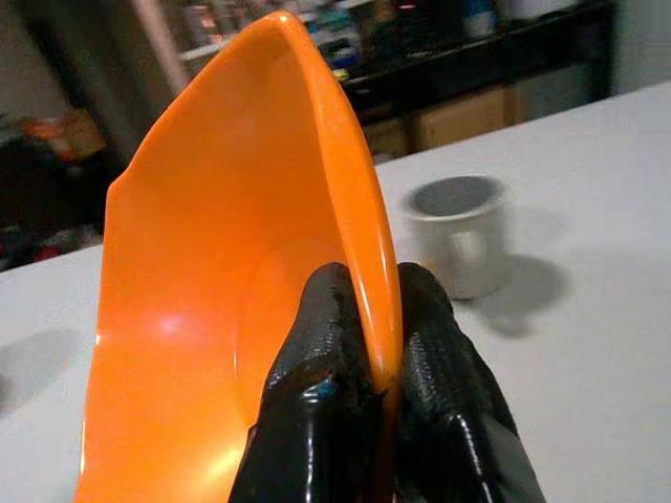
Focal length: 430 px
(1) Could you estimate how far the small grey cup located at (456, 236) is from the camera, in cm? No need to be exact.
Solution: 32 centimetres
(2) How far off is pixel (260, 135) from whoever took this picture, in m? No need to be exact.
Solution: 0.15 metres
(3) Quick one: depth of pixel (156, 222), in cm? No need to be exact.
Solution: 20 centimetres
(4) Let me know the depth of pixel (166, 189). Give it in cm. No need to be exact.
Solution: 19 centimetres
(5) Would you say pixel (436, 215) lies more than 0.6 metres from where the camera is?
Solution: No
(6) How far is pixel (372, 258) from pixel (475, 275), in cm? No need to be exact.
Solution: 29 centimetres
